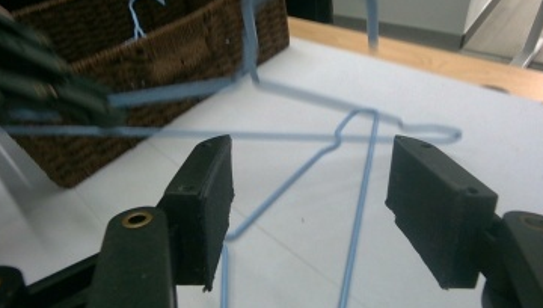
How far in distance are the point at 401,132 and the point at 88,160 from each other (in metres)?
0.34

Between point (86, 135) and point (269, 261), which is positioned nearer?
point (269, 261)

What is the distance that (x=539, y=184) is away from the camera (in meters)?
0.27

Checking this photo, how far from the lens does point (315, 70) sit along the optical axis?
0.45m

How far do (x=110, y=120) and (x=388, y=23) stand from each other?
5.878 feet

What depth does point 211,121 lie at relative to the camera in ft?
1.33

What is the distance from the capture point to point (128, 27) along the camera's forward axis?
0.58 meters

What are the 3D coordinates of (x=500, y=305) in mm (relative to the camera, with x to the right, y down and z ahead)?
(45, 30, 63)

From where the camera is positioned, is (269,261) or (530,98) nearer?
(269,261)

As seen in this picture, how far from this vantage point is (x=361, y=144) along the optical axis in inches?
13.35

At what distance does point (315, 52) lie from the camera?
1.610ft

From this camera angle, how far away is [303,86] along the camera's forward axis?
0.43 meters

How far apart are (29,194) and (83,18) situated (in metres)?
0.31

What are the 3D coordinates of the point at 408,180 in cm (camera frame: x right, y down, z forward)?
(3.8, 0.7, 9.0)

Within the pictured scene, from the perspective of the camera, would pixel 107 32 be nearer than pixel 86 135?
No

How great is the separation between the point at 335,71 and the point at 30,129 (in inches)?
13.83

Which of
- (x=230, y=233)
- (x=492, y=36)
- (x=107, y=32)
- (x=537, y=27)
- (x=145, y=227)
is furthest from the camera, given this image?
(x=492, y=36)

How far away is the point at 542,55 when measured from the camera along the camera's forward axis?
4.808 ft

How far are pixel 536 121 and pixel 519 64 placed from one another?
1.37 meters

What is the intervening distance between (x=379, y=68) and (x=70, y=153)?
1.249ft

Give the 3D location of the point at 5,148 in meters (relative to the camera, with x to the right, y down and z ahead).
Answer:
(-0.343, -0.007, 0.430)

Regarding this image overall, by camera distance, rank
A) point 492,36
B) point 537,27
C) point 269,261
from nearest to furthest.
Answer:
1. point 269,261
2. point 537,27
3. point 492,36

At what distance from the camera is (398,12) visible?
1.64 metres
